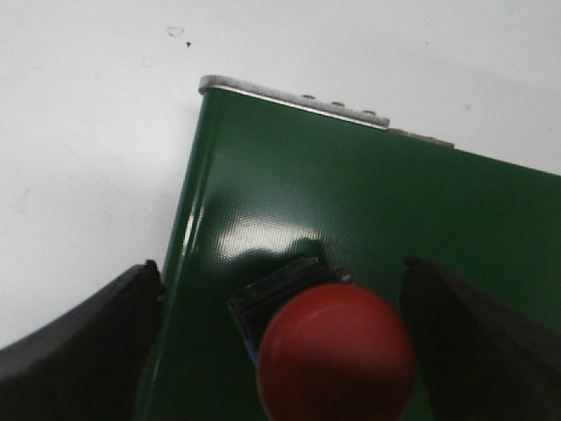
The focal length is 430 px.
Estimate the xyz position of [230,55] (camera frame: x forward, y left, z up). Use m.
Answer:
(0.247, 0.029, 0.077)

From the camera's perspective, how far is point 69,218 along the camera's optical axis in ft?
0.74

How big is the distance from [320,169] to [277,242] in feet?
0.12

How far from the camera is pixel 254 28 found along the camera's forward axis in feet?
0.82

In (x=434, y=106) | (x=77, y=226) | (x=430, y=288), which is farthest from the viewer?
(x=434, y=106)

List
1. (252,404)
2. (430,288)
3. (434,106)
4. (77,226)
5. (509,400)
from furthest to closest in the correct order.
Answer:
(434,106) → (77,226) → (252,404) → (430,288) → (509,400)

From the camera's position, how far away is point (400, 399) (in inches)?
3.59

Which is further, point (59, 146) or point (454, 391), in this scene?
point (59, 146)

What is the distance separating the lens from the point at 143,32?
23.9 cm

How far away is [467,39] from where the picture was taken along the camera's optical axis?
27.3 cm

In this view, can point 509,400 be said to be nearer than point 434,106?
Yes

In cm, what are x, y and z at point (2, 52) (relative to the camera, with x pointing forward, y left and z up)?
(22.7, 14.6, 7.3)

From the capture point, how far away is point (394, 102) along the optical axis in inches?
10.28

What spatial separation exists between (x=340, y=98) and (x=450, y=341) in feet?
0.60

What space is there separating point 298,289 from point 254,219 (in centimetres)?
4.1

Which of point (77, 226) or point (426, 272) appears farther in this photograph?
point (77, 226)

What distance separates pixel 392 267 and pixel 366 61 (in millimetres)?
135

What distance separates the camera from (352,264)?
0.18 meters

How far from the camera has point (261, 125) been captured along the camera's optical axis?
176 millimetres

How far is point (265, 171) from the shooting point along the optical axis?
0.577ft

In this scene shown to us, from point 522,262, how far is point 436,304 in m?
0.12

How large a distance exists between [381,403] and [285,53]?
205mm

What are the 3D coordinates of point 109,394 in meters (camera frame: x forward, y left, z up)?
(0.091, 0.036, -0.042)
